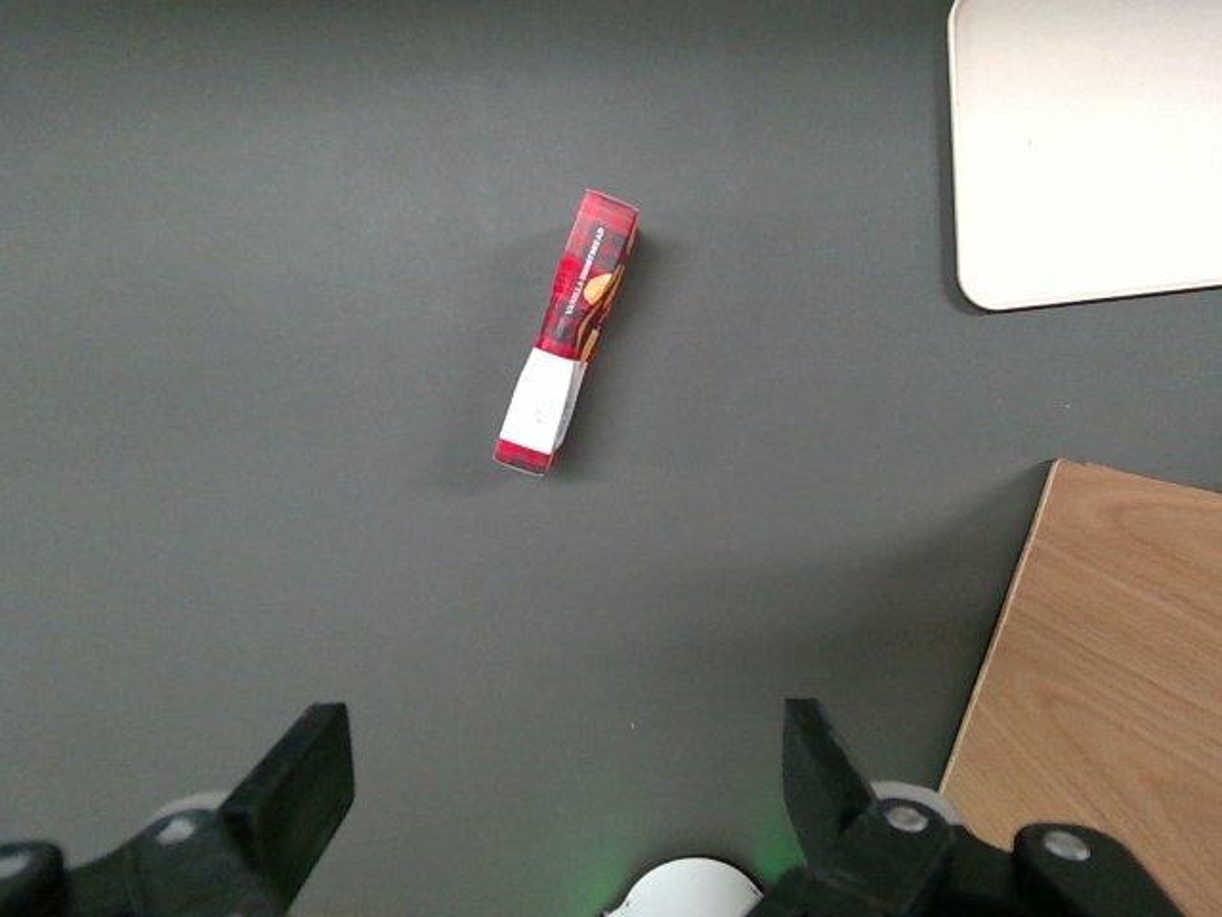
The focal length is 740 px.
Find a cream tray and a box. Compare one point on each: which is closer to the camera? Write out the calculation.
Cream tray: pixel (1089, 155), depth ≈ 61.6 cm
Box: pixel (568, 331), depth ≈ 54.9 cm
Compare the depths: 54.9 < 61.6
Closer: box
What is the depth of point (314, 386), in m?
0.654
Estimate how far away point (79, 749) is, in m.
0.713
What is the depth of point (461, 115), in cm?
61.6
